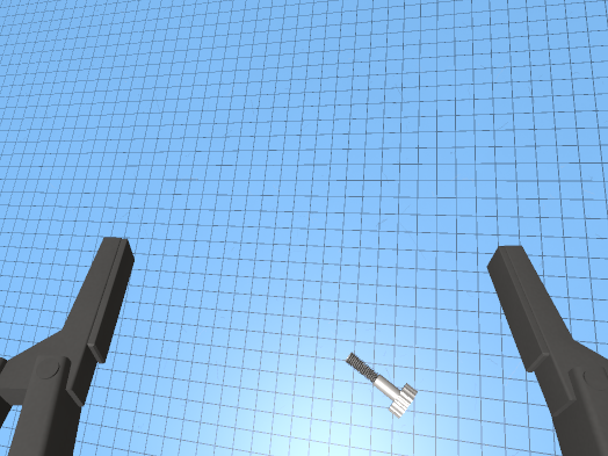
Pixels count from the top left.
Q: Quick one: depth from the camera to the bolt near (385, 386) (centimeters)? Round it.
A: 21 centimeters.
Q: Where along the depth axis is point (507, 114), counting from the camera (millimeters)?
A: 241 millimeters.
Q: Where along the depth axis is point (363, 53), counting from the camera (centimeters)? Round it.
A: 27 centimeters.
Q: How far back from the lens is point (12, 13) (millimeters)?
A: 344 millimeters.
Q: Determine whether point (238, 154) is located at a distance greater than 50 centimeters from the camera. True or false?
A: False.
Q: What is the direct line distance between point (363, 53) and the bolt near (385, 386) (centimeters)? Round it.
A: 18 centimeters.
